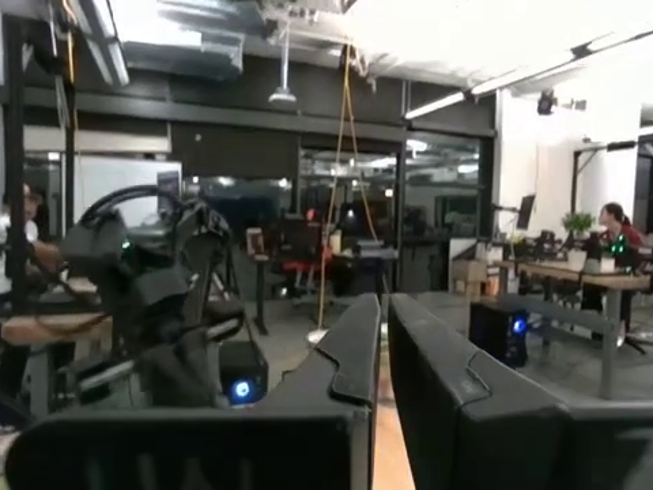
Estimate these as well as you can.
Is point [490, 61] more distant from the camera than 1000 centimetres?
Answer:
No.
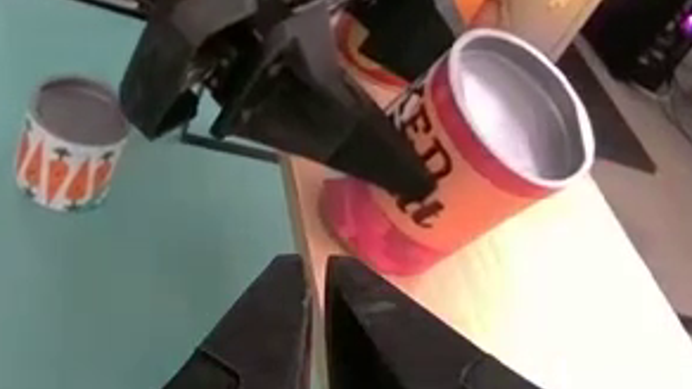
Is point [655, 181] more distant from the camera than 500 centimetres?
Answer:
No.
